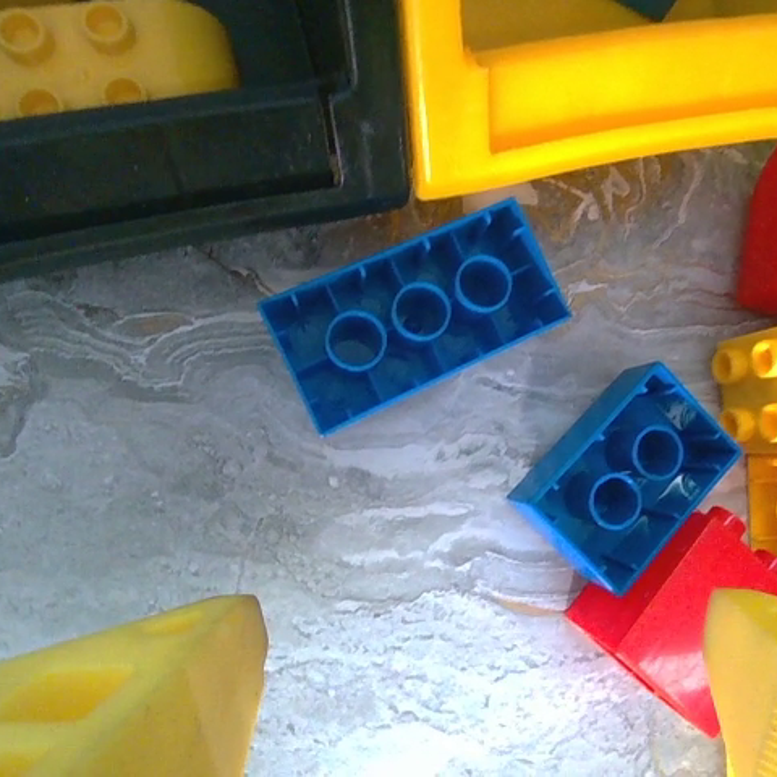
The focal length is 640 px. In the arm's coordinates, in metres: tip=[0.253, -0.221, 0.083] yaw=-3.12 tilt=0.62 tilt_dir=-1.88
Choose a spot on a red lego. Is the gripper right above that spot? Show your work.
Red lego: pixel (649, 627)
Spot straight below the gripper: (418, 565)
Offset right in the image ≈ 0.048 m
Offset up in the image ≈ -0.010 m
Image right, in the arm's axes = (cos(yaw), sin(yaw)) = (cos(-3.12), sin(-3.12)) = (-1.000, -0.022)
Image up, in the arm's axes = (-sin(yaw), cos(yaw)) = (0.022, -1.000)
Move = offset right * image right + offset up * image up = 0.048 * (-1.000, -0.022) + (-0.010) * (0.022, -1.000) = (-0.048, 0.009) m
New position = tip + move = (0.253, -0.221) + (-0.048, 0.009) = (0.205, -0.212) m
Length of the move = sqrt((-0.048)^2 + 0.009^2) = 0.049 m
Lined up (within 0.02 m)? 0.049 >= 0.02, so no
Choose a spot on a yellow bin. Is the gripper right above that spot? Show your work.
Yellow bin: pixel (526, 89)
Spot straight below the gripper: (418, 565)
Offset right in the image ≈ 0.014 m
Offset up in the image ≈ 0.102 m
Image right, in the arm's axes = (cos(yaw), sin(yaw)) = (cos(-3.12), sin(-3.12)) = (-1.000, -0.022)
Image up, in the arm's axes = (-sin(yaw), cos(yaw)) = (0.022, -1.000)
Move = offset right * image right + offset up * image up = 0.014 * (-1.000, -0.022) + 0.102 * (0.022, -1.000) = (-0.012, -0.102) m
New position = tip + move = (0.253, -0.221) + (-0.012, -0.102) = (0.241, -0.323) m
Length of the move = sqrt((-0.012)^2 + (-0.102)^2) = 0.103 m
Lined up (within 0.02 m)? 0.103 >= 0.02, so no
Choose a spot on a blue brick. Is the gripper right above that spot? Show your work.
Blue brick: pixel (635, 465)
Spot straight below the gripper: (418, 565)
Offset right in the image ≈ 0.049 m
Offset up in the image ≈ 0.025 m
Image right, in the arm's axes = (cos(yaw), sin(yaw)) = (cos(-3.12), sin(-3.12)) = (-1.000, -0.022)
Image up, in the arm's axes = (-sin(yaw), cos(yaw)) = (0.022, -1.000)
Move = offset right * image right + offset up * image up = 0.049 * (-1.000, -0.022) + 0.025 * (0.022, -1.000) = (-0.048, -0.026) m
New position = tip + move = (0.253, -0.221) + (-0.048, -0.026) = (0.205, -0.247) m
Length of the move = sqrt((-0.048)^2 + (-0.026)^2) = 0.055 m
Lined up (within 0.02 m)? 0.055 >= 0.02, so no
